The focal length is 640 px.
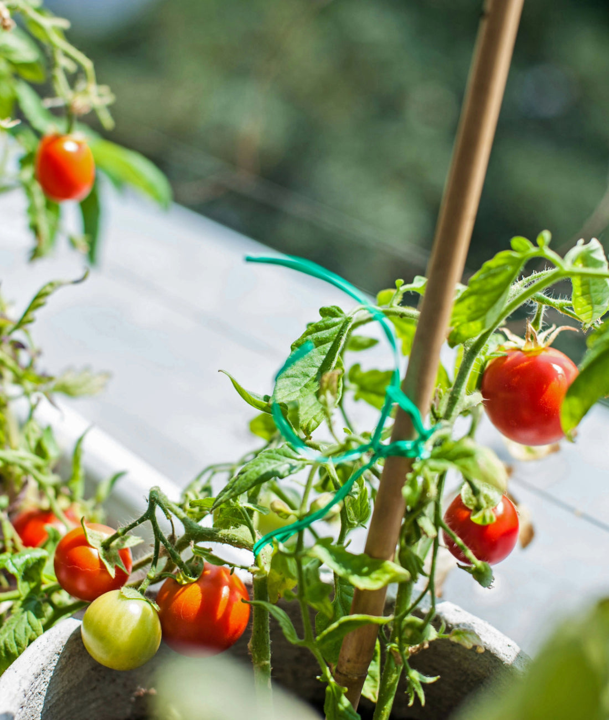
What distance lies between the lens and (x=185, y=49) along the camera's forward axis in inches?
185

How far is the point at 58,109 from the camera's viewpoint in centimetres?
155

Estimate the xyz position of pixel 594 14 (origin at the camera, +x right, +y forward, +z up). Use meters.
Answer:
(1.74, 3.88, 2.08)

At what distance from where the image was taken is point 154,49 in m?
4.83

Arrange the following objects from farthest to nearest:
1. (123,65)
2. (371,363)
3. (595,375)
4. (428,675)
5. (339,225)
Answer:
(123,65), (339,225), (371,363), (428,675), (595,375)

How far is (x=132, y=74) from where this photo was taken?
4.72m

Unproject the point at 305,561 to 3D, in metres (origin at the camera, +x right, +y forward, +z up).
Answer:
(0.00, 0.23, -0.07)

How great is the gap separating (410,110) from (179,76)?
1680 mm

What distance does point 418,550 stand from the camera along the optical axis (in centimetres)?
29

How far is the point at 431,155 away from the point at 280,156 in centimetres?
98

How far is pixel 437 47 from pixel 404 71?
0.94 feet

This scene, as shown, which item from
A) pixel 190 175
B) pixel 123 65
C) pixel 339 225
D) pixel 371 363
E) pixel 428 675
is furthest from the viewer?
pixel 123 65

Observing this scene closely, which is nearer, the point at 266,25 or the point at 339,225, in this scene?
the point at 339,225

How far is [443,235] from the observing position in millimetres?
202

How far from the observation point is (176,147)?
1.81 metres

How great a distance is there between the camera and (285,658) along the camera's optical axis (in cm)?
36

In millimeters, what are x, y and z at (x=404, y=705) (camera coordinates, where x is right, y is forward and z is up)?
(54, 348, -187)

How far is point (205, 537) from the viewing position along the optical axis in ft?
0.88

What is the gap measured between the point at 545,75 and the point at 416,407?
14.2ft

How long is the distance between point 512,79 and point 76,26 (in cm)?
315

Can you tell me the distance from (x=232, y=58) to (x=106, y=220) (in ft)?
12.5

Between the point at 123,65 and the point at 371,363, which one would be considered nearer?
the point at 371,363

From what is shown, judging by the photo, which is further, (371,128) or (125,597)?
(371,128)
